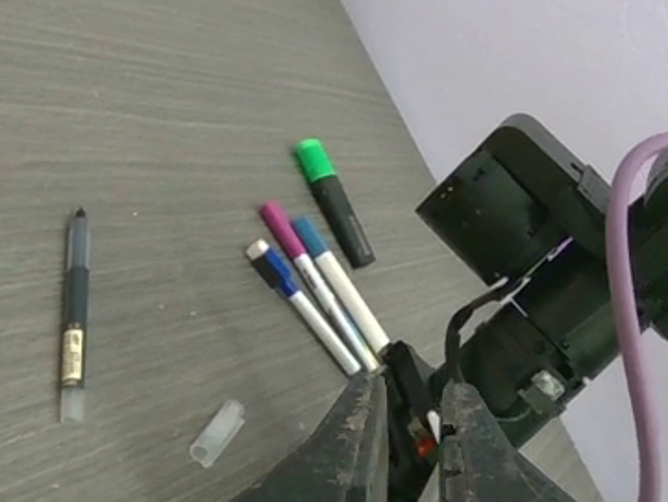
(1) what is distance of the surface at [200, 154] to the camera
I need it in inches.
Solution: 21.1
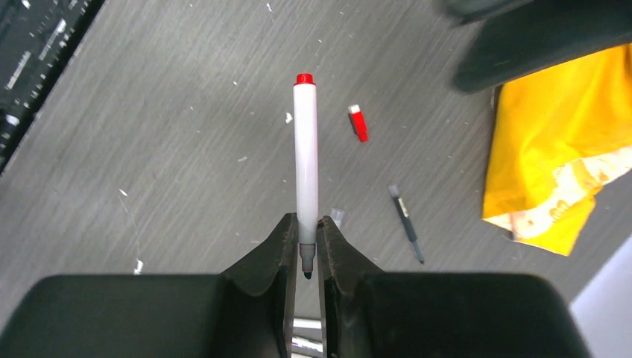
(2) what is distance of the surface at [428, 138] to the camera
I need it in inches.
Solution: 14.7
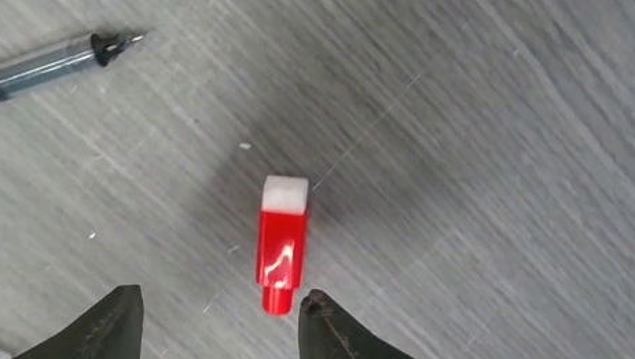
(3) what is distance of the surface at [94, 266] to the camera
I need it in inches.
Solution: 7.1
